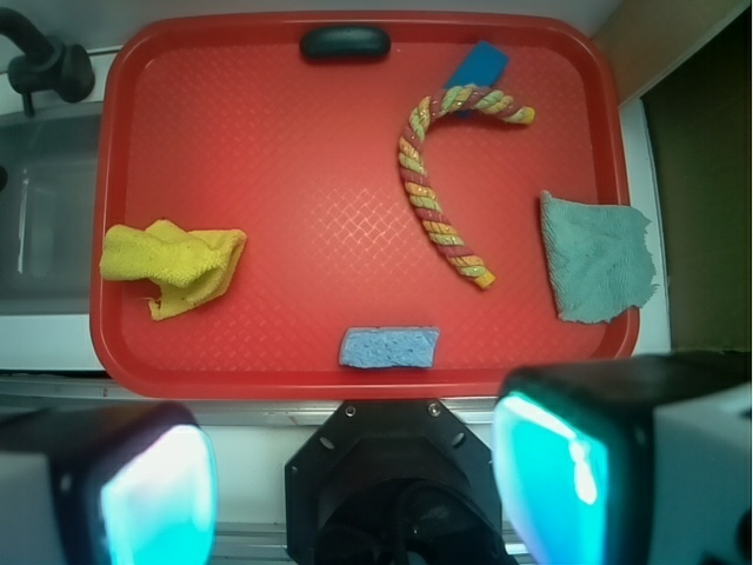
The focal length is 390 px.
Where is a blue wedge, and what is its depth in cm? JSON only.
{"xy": [478, 67], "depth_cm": 32.3}
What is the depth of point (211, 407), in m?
0.301
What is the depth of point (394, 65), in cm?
33.2
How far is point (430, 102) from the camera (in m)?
0.311
